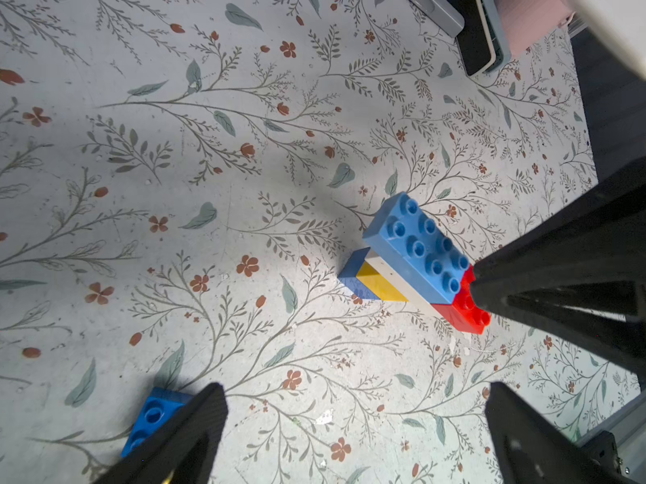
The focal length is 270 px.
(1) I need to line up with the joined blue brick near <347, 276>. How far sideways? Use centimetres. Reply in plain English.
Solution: The lateral move that lines the hand up with the joined blue brick near <347, 276> is 0.5cm to the left.
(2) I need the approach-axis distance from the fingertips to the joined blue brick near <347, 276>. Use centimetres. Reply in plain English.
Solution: Along the tool axis, the joined blue brick near <347, 276> sits beyond the tool tip by 13.9cm.
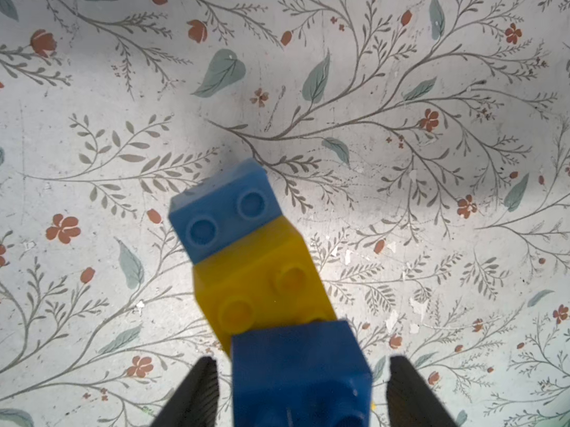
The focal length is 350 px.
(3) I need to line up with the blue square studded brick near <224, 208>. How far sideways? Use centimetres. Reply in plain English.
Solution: The lateral move that lines the hand up with the blue square studded brick near <224, 208> is 2.2cm to the left.
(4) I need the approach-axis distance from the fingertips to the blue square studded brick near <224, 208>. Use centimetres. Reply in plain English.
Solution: Along the tool axis, the blue square studded brick near <224, 208> sits beyond the tool tip by 2.6cm.
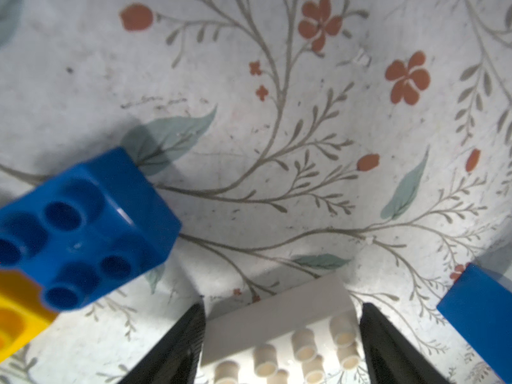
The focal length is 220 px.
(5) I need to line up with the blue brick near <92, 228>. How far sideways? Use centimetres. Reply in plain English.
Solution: The lateral move that lines the hand up with the blue brick near <92, 228> is 4.8cm to the left.
